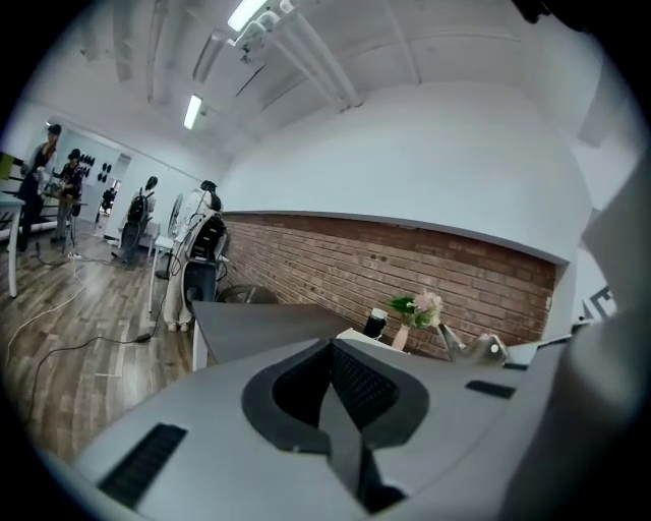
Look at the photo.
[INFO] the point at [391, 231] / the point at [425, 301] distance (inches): 20.0
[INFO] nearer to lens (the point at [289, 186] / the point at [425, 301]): point at [425, 301]
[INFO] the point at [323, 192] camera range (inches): 44.9
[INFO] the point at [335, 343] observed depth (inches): 3.9
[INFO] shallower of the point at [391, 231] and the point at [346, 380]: point at [346, 380]
